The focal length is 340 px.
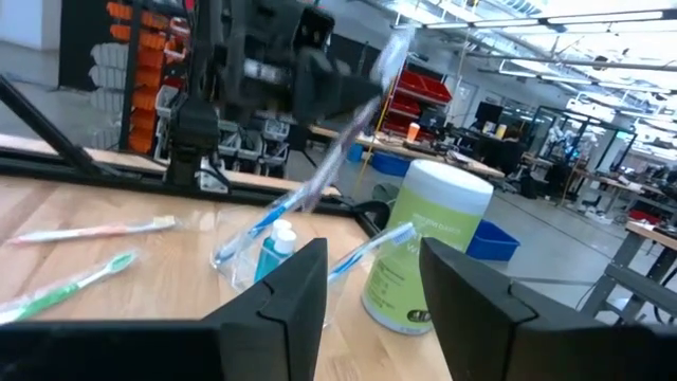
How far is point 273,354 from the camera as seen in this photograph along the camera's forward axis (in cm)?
5.1

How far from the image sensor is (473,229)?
408 millimetres

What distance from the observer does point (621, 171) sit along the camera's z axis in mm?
5404

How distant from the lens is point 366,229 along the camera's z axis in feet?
2.359

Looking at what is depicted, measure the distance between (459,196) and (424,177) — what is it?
0.146 feet

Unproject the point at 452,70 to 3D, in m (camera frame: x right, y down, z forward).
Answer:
(1.853, -2.016, 5.630)

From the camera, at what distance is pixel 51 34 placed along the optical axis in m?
4.018

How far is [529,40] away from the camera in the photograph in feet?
17.931

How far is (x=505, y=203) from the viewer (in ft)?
17.183

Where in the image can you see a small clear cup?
[252,254]

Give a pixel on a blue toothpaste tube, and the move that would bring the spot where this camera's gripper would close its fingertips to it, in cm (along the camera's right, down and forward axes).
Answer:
[277,251], offset (-8.4, 5.1, 29.3)

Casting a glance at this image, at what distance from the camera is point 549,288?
2.863m

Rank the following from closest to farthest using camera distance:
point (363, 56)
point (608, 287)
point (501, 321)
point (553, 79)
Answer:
1. point (501, 321)
2. point (608, 287)
3. point (363, 56)
4. point (553, 79)

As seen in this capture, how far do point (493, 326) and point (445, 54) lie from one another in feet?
20.275

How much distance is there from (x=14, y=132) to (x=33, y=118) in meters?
2.882

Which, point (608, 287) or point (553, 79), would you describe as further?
point (553, 79)

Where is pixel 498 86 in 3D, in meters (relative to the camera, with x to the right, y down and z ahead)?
(2.688, -1.796, 5.757)

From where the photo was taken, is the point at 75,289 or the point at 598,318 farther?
the point at 598,318

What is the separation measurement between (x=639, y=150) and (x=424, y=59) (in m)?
3.720
